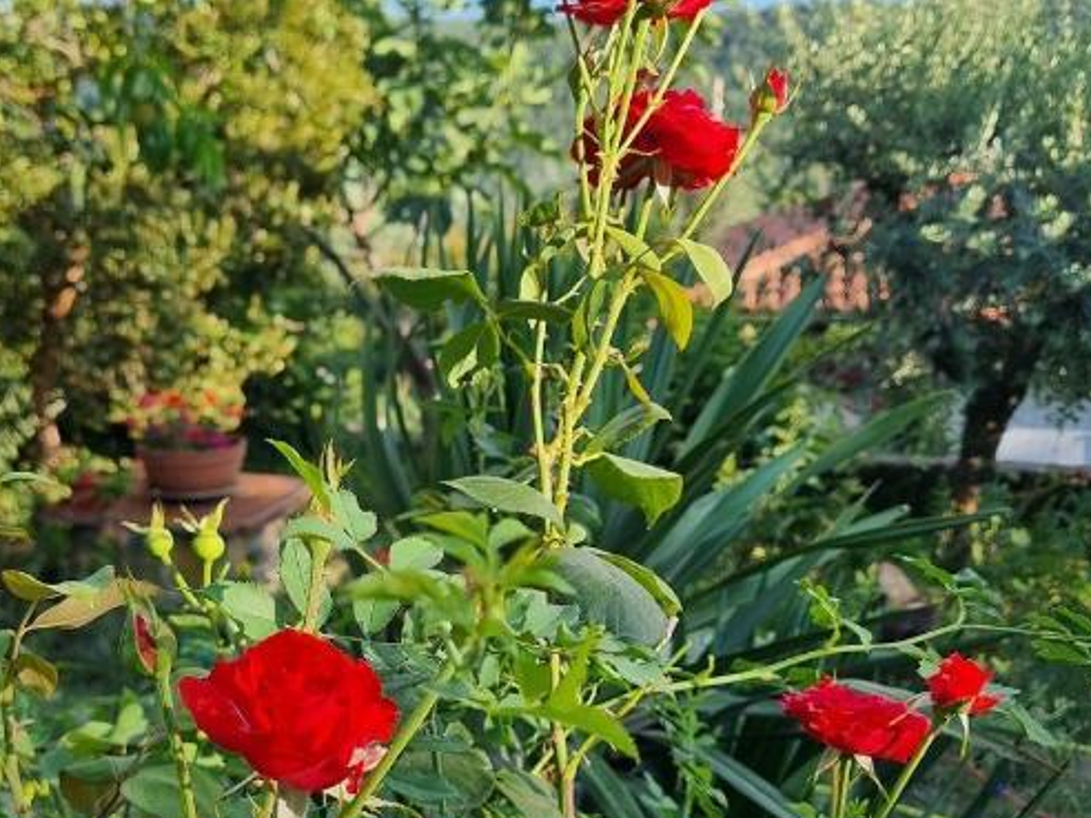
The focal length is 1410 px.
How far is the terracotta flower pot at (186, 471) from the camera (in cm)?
447.7
